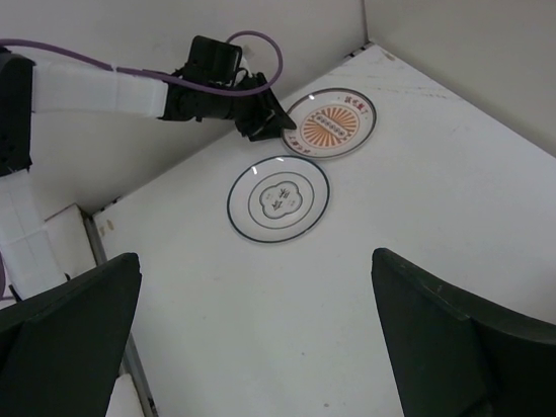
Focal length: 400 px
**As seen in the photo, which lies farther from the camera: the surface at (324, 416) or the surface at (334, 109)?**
The surface at (334, 109)

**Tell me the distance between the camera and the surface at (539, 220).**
0.564 m

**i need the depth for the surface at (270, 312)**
0.588 m

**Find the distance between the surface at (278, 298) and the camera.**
0.597 m

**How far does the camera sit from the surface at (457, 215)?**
0.599 m

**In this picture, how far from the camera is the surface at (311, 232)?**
0.644 m

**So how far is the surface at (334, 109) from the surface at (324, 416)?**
0.534 m

